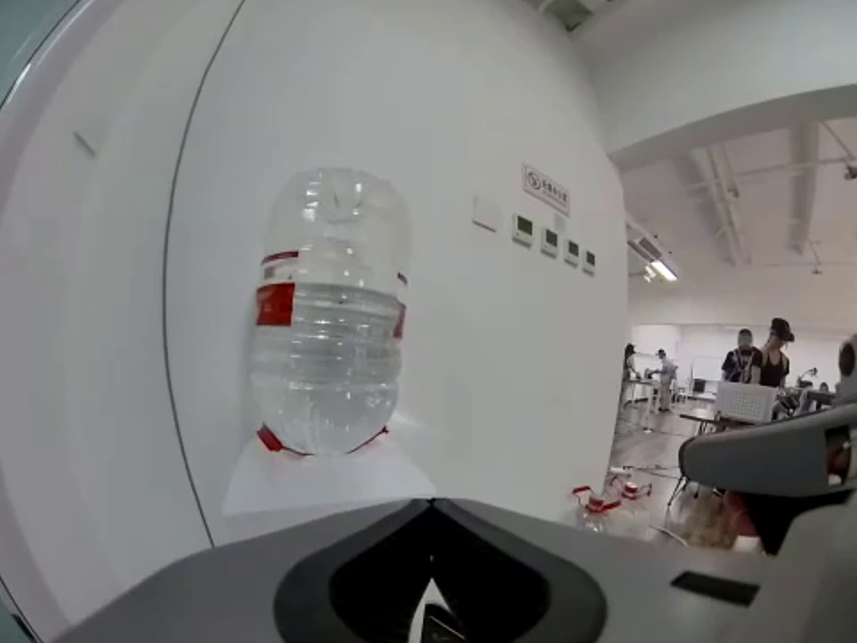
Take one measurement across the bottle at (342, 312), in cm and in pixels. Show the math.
Real size ≈ 21.8 cm
Edges: (256, 305), (404, 318)
Apparent size = sqrt((404 - 256)^2 + (318 - 305)^2) = 149 px
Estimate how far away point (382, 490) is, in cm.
36.4
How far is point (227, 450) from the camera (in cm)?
47.0
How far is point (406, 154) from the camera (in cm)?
60.4
